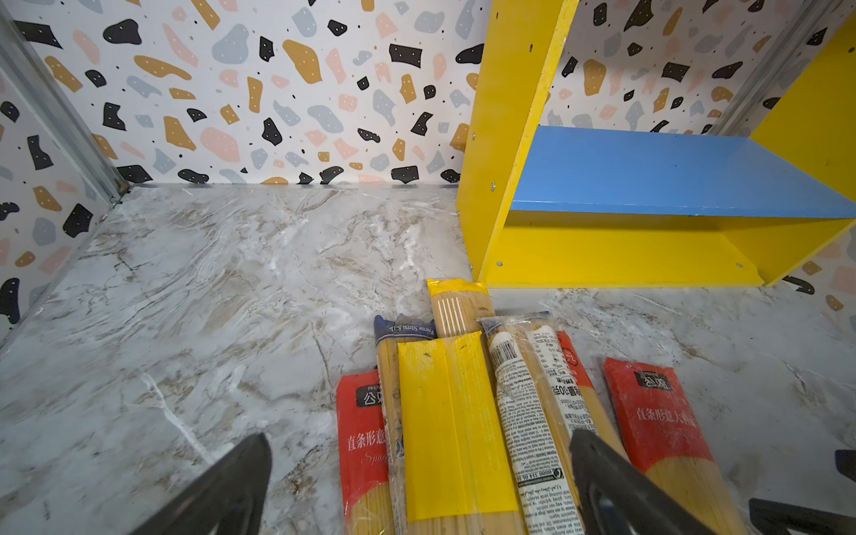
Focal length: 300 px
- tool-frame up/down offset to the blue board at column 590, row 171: up by 3.3 cm
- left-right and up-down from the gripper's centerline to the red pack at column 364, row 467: left by 4.9 cm and down by 16.6 cm
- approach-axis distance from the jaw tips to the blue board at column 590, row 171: 35.2 cm
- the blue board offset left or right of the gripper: right by 22.7 cm
